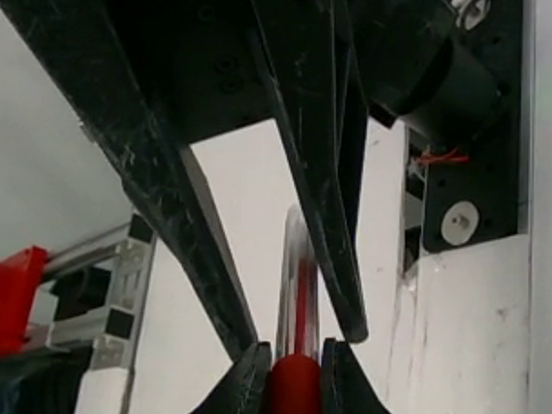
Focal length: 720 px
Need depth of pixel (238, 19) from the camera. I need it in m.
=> approximately 0.184 m
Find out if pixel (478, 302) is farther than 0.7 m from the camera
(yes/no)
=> no
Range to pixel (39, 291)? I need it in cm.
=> approximately 105.5 cm
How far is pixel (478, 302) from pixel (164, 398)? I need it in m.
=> approximately 0.372 m
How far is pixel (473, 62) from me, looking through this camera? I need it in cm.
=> approximately 45.0 cm
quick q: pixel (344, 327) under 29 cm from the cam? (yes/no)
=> yes
